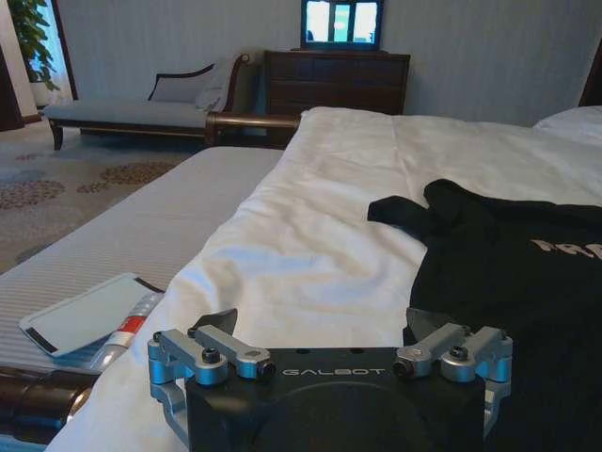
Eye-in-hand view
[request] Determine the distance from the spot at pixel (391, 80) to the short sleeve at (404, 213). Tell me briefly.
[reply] Somewhere around 272 cm.
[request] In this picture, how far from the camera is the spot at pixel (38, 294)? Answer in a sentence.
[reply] It's about 66 cm away.
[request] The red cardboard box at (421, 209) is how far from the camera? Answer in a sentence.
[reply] I can't answer that: there isn't a red cardboard box in the photo.
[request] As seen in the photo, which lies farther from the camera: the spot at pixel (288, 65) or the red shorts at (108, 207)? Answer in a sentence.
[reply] I don't see the red shorts anywhere in the frame.
